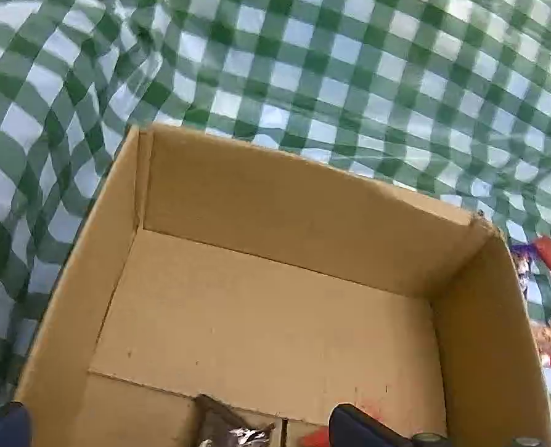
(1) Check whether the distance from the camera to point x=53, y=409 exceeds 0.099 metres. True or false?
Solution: true
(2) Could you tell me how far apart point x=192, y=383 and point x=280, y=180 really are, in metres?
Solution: 0.146 metres
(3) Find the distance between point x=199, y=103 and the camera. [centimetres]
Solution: 51.7 centimetres
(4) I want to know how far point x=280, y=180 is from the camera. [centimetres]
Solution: 31.1 centimetres
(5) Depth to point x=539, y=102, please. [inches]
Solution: 21.5 inches
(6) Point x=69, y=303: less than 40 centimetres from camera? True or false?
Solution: true
